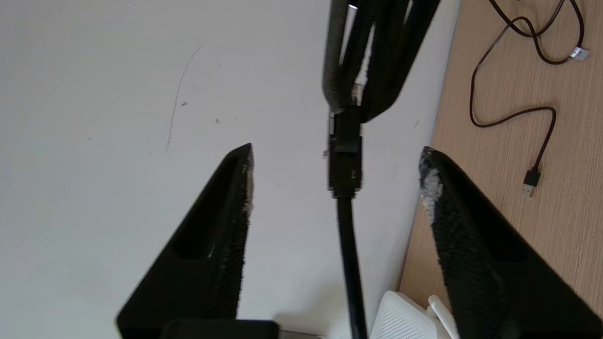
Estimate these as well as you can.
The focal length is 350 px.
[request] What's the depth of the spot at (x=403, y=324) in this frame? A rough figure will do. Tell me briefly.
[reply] Roughly 18 in.
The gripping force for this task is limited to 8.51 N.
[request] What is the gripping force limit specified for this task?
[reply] 8.51 N
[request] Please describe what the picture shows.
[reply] Two dark gripper fingers extend into view on either side of a black cable and connector held by another dark gripper, in front of a scuffed white surface, with a USB cable lying on a wood-grained surface at the right and a white object partly visible near the bottom.
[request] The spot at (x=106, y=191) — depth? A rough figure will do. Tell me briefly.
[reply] Estimated at 17 in.
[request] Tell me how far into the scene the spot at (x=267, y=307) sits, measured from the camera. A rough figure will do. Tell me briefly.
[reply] Somewhere near 19 in.
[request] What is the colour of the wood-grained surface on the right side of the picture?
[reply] The wood-grained surface is light brown.
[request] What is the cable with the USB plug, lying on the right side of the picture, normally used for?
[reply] Charging devices or transferring data
